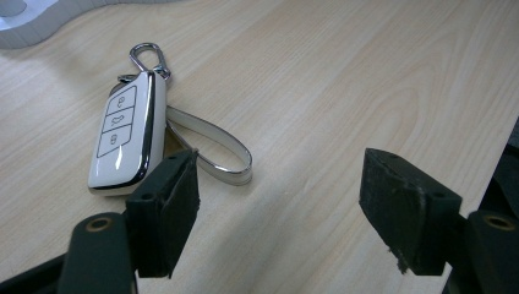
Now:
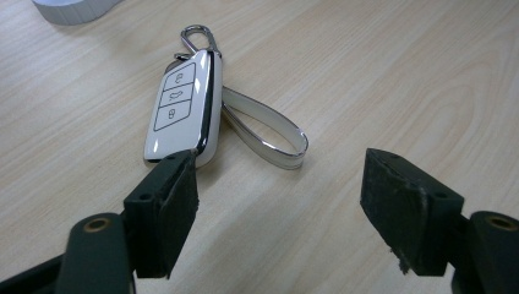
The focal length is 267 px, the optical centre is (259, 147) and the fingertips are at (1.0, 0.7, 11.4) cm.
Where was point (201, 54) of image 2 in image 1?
[143, 76]
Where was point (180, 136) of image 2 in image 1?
[122, 162]
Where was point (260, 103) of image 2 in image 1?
[205, 121]
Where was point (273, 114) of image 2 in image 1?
[219, 132]
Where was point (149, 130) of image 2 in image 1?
[93, 157]
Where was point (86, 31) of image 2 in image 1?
[32, 54]
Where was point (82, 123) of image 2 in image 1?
[27, 152]
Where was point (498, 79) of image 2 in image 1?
[441, 80]
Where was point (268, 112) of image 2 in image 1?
[215, 130]
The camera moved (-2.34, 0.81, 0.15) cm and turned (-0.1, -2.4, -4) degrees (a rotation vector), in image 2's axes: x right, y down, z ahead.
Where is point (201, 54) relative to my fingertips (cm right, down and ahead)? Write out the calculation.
In image 1: (143, 76)
Lens distortion: small
Without the rotation = (143, 76) rotated by (0.1, 2.4, 4) degrees = (161, 69)
Parallax in x = 161 − 201 = -40 px
Pixels from centre = 161 − 259 = -98 px
Depth = (focal length × move right − pixels from centre × move ahead) ÷ parallax = (267 × (-2.34) − (-98) × 0.15) ÷ (-40) = (-624.78 − (-14.7)) ÷ (-40) = -610.08 ÷ (-40) = 15.3 cm
Right of the camera = (x − centre x) × depth ÷ focal length = (201 − 259) × 15.3 ÷ 267 = -3.3 cm
Down from the camera = (y − centre y) × depth ÷ focal length = (54 − 147) × 15.3 ÷ 267 = -5.3 cm
From the fingertips = (right, down, depth) − fingertips = (-3.3, -5.3, 15.3) − (1.0, 0.7, 11.4) = (-4.3, -6.0, 3.9) cm
If I closed now, would that point be between the fingertips? no
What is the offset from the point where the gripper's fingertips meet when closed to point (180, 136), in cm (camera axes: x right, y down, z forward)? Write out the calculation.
In image 1: (122, 162)
Lens distortion: small
Without the rotation = (122, 162) rotated by (0.1, 2.4, 4) degrees = (135, 152)
Parallax in x = 135 − 180 = -45 px
Pixels from centre = 135 − 259 = -124 px
Depth = (focal length × move right − pixels from centre × move ahead) ÷ parallax = (267 × (-2.34) − (-124) × 0.15) ÷ (-45) = (-624.78 − (-18.6)) ÷ (-45) = -606.18 ÷ (-45) = 13.5 cm
Right of the camera = (x − centre x) × depth ÷ focal length = (180 − 259) × 13.5 ÷ 267 = -4.0 cm
Down from the camera = (y − centre y) × depth ÷ focal length = (136 − 147) × 13.5 ÷ 267 = -0.6 cm
From the fingertips = (right, down, depth) − fingertips = (-4.0, -0.6, 13.5) − (1.0, 0.7, 11.4) = (-5.0, -1.3, 2.1) cm
If I closed now, would that point be between the fingertips? no
